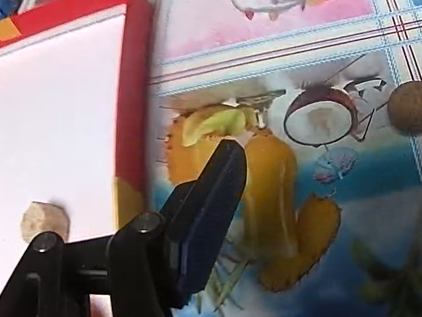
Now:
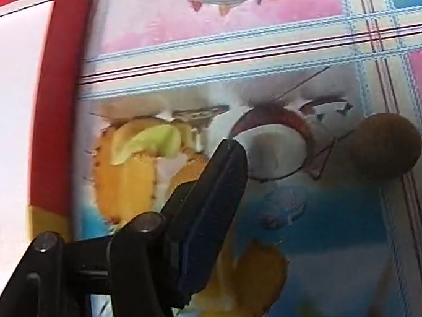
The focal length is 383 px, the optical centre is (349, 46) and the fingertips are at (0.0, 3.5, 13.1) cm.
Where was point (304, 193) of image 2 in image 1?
[352, 152]
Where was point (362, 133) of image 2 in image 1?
[396, 97]
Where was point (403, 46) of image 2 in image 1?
out of view
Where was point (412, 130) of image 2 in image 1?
out of view
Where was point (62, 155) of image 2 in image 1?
[137, 143]
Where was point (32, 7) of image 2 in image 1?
[95, 23]
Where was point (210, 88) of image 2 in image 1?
[267, 78]
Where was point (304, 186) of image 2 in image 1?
[351, 146]
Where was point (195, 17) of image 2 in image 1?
[249, 23]
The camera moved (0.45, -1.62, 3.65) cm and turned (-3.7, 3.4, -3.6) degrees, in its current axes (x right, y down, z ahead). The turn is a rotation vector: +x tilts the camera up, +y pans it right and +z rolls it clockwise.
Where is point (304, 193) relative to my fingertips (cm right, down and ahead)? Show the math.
Match in image 1: (352, 152)
Lens distortion: noticeable, but triangulation still works here
Corrected for the turn = (352, 152) rotated by (3.7, -3.4, 3.6) degrees = (324, 125)
Parallax in y = 125 - 193 = -68 px
Pixels from centre = 125 - 46 = 79 px
Depth = (focal length * move down - pixels from centre * move ahead) / parallax = (383 * (-1.62) - 79 * 3.65) / (-68) = (-620.46 - 288.35) / (-68) = -908.81 / (-68) = 13.4 cm
Right of the camera ≈ -1.7 cm
Down from the camera ≈ 5.5 cm
Offset = (right, down, depth) - fingertips = (-1.7, 5.5, 13.4) - (0.0, 3.5, 13.1) = (-1.7, 2.0, 0.3) cm
If I closed now, would that point be between the fingertips? no
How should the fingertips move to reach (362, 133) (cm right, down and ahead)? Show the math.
Match in image 1: (396, 97)
Lens distortion: small
Corrected for the turn = (396, 97) rotated by (3.7, -3.4, 3.6) degrees = (370, 74)
Parallax in y = 74 - 133 = -59 px
Pixels from centre = 74 - 46 = 28 px
Depth = (focal length * move down - pixels from centre * move ahead) / parallax = (383 * (-1.62) - 28 * 3.65) / (-59) = (-620.46 - 102.2) / (-59) = -722.66 / (-59) = 12.2 cm
Right of the camera = (x - centre x) * depth / focal length = (362 - 349) * 12.2 / 383 = 0.4 cm
Down from the camera = (y - centre y) * depth / focal length = (133 - 46) * 12.2 / 383 = 2.8 cm
Offset = (right, down, depth) - fingertips = (0.4, 2.8, 12.2) - (0.0, 3.5, 13.1) = (0.4, -0.7, -0.9) cm
If I closed now, would that point be between the fingertips? yes
